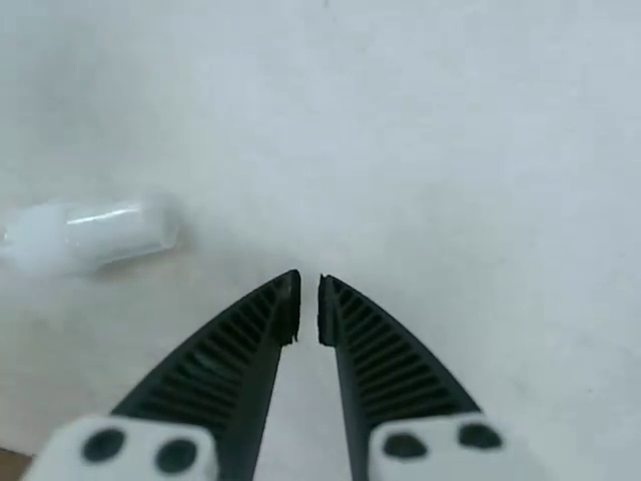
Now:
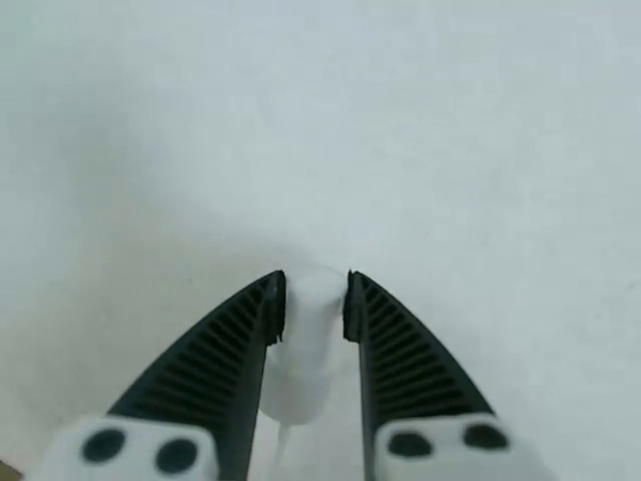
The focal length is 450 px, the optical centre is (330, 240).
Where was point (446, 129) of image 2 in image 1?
out of view
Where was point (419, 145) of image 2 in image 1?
out of view
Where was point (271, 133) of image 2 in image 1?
out of view
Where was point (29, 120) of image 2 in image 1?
out of view
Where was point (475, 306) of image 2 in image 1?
[180, 77]
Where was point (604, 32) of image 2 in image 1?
out of view
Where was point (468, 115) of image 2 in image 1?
out of view
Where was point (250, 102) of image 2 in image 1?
out of view
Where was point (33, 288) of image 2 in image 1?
out of view
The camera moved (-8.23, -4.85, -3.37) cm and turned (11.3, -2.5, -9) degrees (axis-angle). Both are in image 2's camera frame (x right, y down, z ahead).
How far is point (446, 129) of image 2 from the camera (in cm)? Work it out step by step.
Same point in image 1: out of view, so can't triangulate
Estimated depth: about 14.8 cm
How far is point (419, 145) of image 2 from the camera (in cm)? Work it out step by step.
Same point in image 1: out of view, so can't triangulate
Estimated depth: about 15.0 cm
